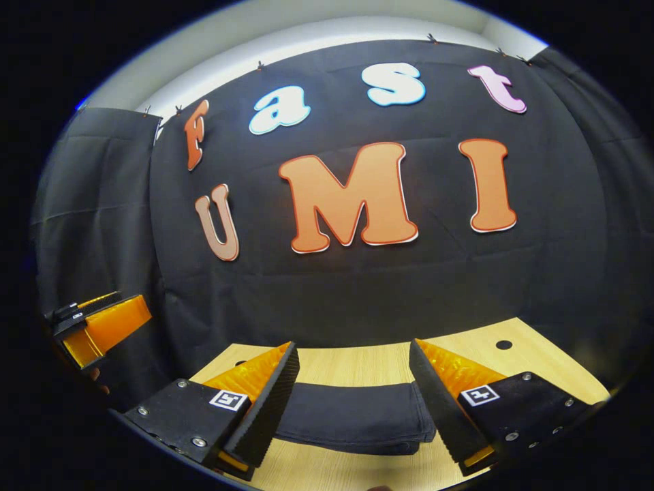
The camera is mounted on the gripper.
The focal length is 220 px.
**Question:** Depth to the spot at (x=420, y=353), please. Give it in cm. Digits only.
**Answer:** 11.3

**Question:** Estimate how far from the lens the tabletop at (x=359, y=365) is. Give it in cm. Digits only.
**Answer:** 54.7

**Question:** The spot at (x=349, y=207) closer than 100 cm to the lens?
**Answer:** Yes.

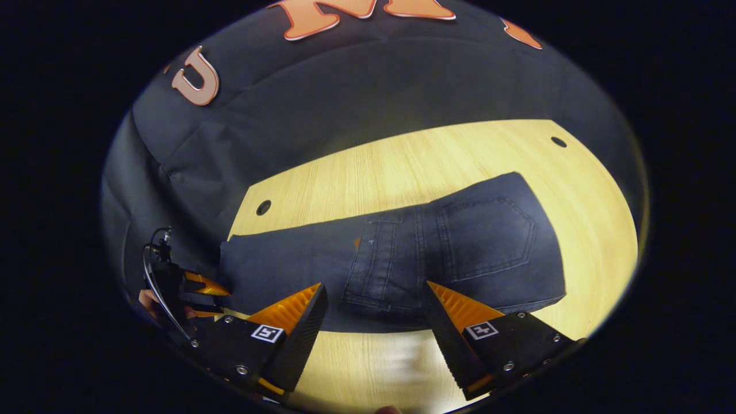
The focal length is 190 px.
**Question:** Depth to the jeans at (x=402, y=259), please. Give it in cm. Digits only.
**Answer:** 22.2

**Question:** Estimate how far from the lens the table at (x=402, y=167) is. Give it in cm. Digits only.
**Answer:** 37.3

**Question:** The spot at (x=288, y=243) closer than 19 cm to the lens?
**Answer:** No.

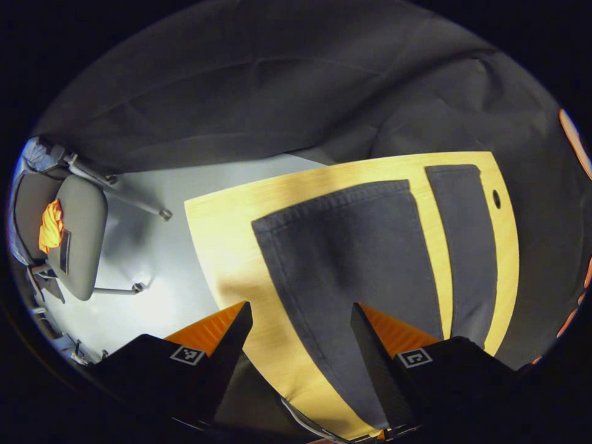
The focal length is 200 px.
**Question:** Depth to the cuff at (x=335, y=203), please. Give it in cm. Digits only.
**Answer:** 19.5

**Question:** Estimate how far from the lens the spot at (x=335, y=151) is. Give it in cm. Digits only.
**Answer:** 82.7

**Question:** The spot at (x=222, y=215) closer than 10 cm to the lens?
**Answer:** No.

